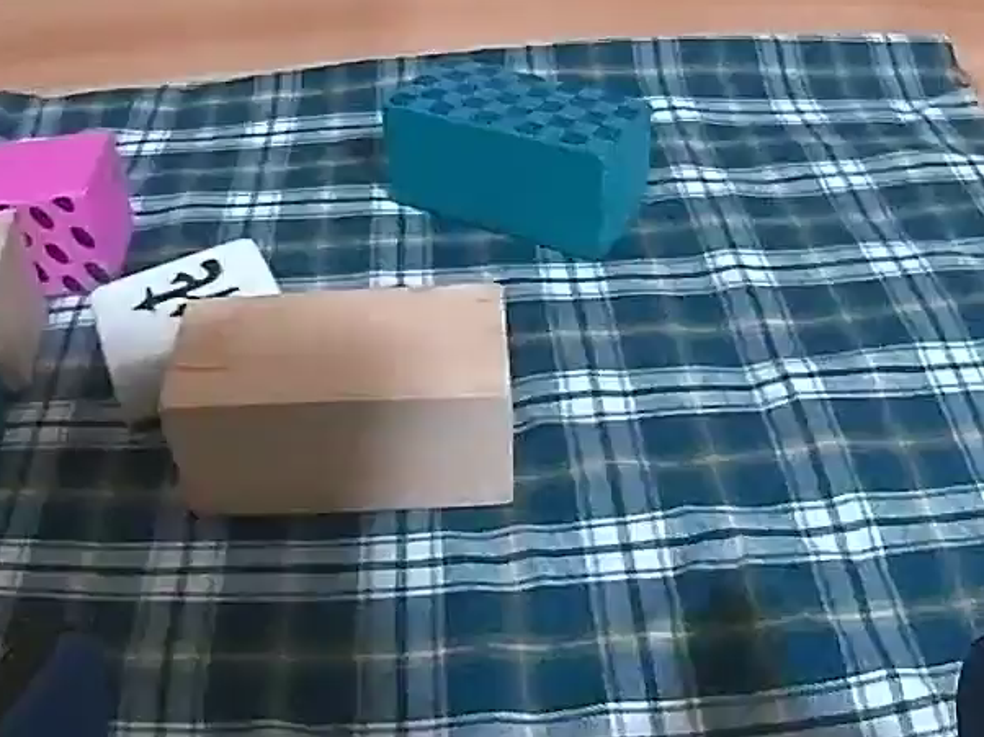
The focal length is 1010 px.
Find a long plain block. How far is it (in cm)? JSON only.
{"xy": [340, 420], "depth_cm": 16.5}
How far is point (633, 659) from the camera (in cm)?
15.5
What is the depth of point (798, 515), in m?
0.176
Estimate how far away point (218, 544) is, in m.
0.173
